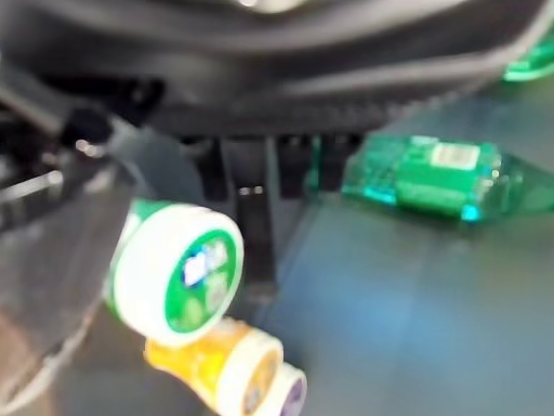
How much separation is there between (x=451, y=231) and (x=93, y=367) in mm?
340

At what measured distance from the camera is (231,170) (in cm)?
15.2

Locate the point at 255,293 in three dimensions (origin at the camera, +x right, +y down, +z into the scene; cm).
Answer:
(-1.3, 4.8, 18.7)

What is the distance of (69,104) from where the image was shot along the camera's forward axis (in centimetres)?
7.3

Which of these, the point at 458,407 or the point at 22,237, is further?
the point at 458,407

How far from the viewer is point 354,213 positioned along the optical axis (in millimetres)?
385

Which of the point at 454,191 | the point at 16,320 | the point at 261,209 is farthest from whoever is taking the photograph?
the point at 454,191

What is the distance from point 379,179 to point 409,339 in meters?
0.168

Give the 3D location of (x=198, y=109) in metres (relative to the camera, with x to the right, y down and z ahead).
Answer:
(-0.016, -0.020, 0.065)

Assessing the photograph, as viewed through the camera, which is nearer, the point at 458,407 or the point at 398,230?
the point at 458,407

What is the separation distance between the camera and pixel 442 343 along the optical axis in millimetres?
294

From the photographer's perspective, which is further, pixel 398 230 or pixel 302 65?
pixel 398 230

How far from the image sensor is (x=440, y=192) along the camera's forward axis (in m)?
0.337

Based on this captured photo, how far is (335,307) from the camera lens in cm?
33.0

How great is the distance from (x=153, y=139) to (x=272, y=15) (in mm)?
165

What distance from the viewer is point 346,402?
28.5 centimetres

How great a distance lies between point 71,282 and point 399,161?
33.6cm

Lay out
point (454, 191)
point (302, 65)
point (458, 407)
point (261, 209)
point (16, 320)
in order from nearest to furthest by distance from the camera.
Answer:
point (302, 65) → point (16, 320) → point (261, 209) → point (458, 407) → point (454, 191)

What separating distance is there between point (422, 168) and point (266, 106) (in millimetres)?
322

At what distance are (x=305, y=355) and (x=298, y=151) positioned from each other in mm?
251

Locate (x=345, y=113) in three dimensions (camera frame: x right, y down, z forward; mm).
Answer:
(14, -20, 67)

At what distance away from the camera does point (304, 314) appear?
1.092 ft

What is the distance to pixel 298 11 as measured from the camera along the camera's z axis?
44 mm
